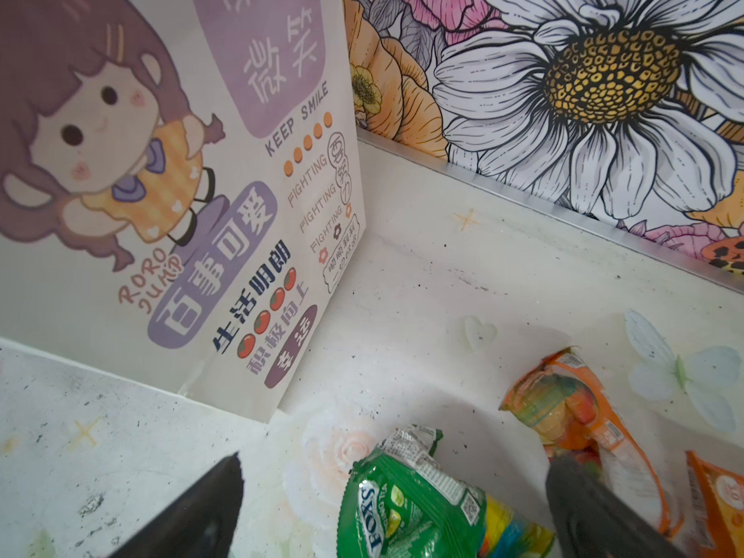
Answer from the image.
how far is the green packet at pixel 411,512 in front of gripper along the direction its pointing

The green packet at pixel 411,512: 6.2 cm.

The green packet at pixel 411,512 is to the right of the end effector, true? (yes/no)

yes

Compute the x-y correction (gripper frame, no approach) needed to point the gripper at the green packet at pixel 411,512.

It's 1.2 cm right and 12.4 cm down.

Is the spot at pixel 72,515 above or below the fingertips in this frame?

The spot at pixel 72,515 appears below the fingertips in the frame.

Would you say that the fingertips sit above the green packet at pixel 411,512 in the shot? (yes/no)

Yes.

